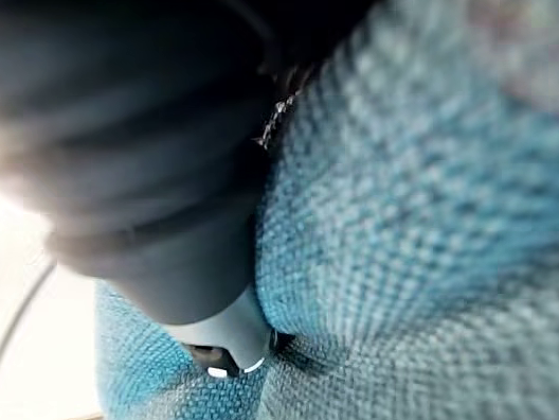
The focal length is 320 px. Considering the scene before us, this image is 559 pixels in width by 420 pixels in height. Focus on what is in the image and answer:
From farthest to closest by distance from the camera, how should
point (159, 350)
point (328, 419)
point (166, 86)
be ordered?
point (159, 350)
point (328, 419)
point (166, 86)

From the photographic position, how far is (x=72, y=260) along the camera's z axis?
0.200ft

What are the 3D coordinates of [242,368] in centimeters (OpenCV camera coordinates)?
(-1.1, 4.7, 9.2)

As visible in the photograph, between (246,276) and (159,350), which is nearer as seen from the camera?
(246,276)

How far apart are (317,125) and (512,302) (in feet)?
0.138

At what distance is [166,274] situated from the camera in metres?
0.065

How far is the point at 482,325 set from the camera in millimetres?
51

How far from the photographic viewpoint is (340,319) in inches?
2.69

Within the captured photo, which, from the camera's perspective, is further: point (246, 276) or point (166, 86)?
point (246, 276)

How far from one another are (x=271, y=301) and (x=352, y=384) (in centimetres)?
2.7

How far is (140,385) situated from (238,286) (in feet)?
0.193

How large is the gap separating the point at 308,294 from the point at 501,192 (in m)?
0.041

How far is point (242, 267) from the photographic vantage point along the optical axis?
74 mm

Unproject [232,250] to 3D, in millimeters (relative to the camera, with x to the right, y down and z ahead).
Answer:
(-10, 9, 69)

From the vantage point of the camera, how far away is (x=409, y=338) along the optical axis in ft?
0.196

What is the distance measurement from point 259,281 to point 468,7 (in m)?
0.065

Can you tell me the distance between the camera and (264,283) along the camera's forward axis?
3.13 inches

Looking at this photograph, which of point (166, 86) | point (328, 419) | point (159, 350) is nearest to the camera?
point (166, 86)

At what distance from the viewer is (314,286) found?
0.225 ft

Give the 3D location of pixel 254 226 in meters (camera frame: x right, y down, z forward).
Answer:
(-0.006, 0.004, 0.073)

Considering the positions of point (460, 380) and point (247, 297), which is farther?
point (247, 297)

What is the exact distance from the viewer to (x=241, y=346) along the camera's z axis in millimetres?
87
